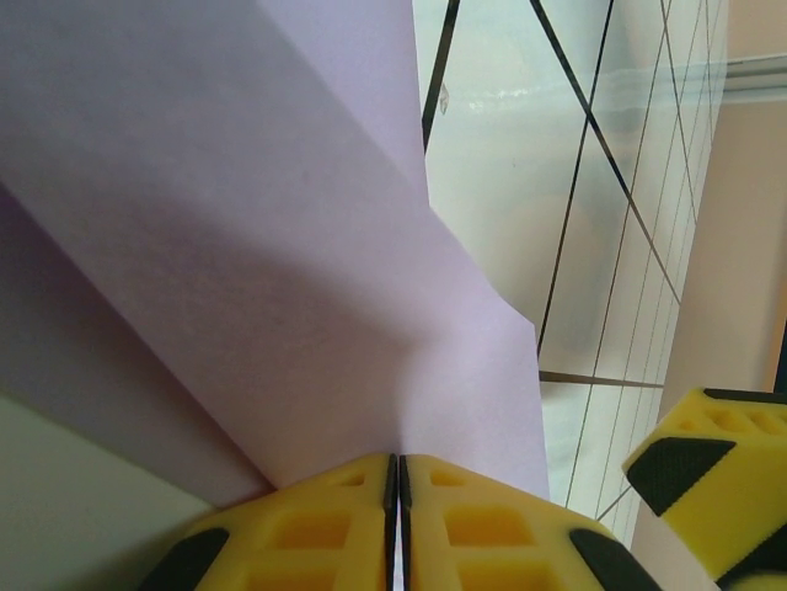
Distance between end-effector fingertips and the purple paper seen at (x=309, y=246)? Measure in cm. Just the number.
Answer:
4.8
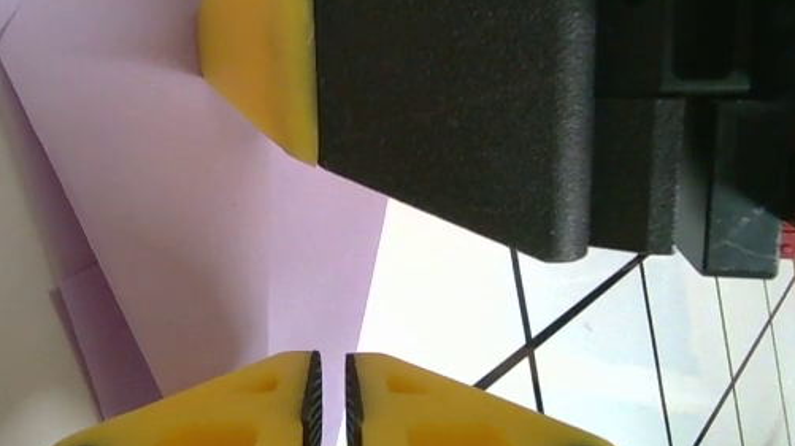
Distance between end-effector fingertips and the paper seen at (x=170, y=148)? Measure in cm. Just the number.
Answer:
5.2
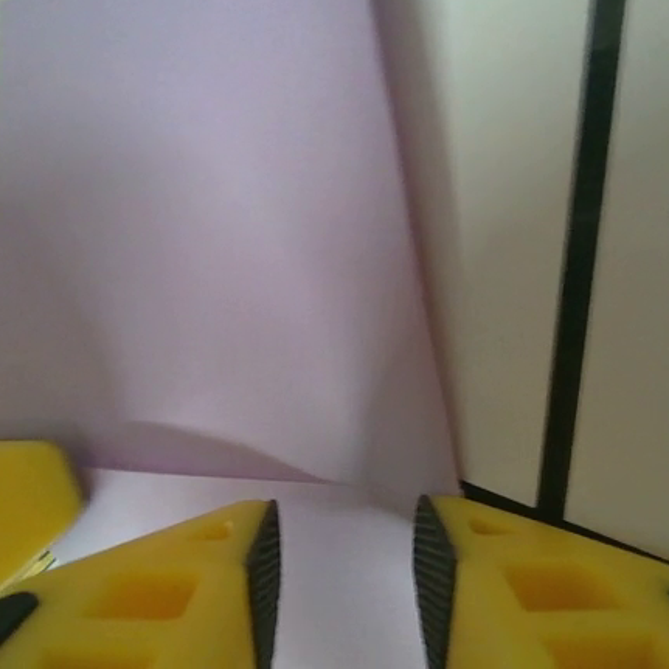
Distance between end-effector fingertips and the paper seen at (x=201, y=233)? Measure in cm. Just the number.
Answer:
6.1
